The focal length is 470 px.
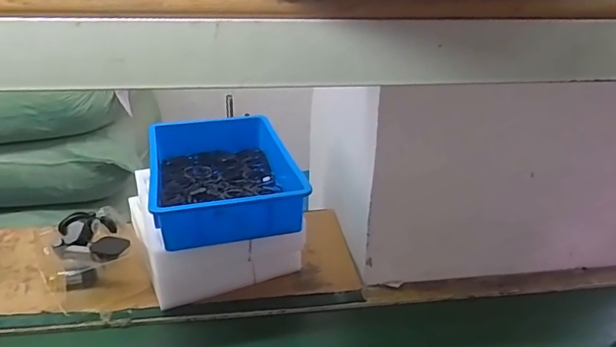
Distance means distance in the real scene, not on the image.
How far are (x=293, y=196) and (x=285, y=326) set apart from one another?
239 millimetres

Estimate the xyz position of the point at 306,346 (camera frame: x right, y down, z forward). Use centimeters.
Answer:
(-0.2, 30.2, 82.0)

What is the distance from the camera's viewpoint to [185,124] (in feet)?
3.73

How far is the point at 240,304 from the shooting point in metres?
0.91

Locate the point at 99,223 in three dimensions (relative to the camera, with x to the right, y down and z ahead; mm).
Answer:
(-419, 101, 943)

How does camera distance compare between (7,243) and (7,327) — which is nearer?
(7,327)

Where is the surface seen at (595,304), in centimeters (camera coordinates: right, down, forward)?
(53.2, 24.1, 87.0)

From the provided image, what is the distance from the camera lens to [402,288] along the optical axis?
939 mm

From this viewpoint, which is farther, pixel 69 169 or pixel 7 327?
pixel 69 169

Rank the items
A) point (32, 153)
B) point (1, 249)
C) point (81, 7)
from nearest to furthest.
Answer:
point (81, 7)
point (1, 249)
point (32, 153)

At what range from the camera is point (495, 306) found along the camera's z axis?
82.2 cm

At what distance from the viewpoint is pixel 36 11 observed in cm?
24.8

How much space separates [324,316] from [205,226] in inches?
11.06

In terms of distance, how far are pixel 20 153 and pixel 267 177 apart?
1.15 metres

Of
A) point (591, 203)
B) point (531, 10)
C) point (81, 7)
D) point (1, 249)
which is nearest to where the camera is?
point (81, 7)

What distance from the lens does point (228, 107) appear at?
2.65 m

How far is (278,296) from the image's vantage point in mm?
915

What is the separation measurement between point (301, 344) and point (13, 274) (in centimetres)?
59.7

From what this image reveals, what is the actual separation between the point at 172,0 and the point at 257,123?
2.932 ft

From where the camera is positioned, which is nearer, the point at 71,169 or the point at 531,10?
the point at 531,10

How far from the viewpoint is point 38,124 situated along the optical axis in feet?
5.27

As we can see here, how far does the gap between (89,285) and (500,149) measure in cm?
77.3

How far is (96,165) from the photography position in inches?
70.07
